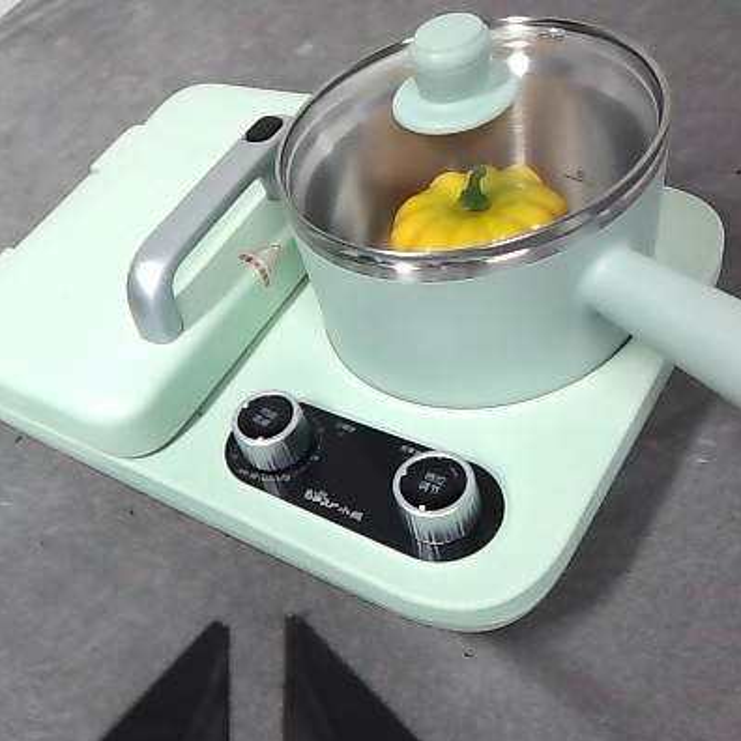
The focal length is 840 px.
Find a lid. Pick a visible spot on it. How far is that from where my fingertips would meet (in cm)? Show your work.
Where the fingertips would meet: pixel (259, 649), depth ~ 12.3 cm
Lid: pixel (551, 94), depth ~ 36.6 cm
Forward = object depth - fingertip depth = 36.6 - 12.3 = 24.3 cm
Right of the fingertips ~ 12.8 cm
Down from the fingertips ~ -18.2 cm
Total distance = sqrt(forward**2 + right**2 + down**2) = sqrt(24.3**2 + 12.8**2 + (-18.2)**2) = 32.9 cm
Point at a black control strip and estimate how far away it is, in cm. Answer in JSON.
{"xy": [339, 481], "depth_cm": 37.0}
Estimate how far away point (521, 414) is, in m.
0.366
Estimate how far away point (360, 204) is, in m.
0.398
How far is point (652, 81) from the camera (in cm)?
33.1
